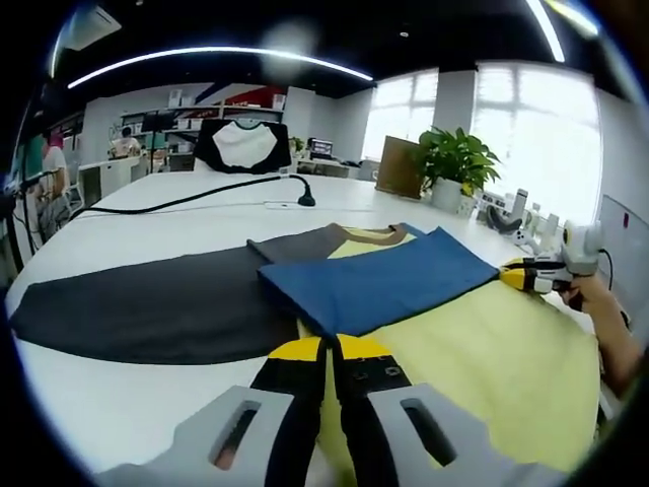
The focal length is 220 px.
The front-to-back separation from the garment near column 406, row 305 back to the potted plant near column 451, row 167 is 56.6 cm.
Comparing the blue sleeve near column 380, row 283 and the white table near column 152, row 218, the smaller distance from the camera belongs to the blue sleeve.
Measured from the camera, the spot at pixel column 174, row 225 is 24.4 cm away.
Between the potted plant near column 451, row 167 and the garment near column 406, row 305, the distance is 79.0 cm.
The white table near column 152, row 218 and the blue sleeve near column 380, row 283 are 34.8 cm apart.
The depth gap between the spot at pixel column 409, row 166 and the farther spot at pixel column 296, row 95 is 340.3 cm.
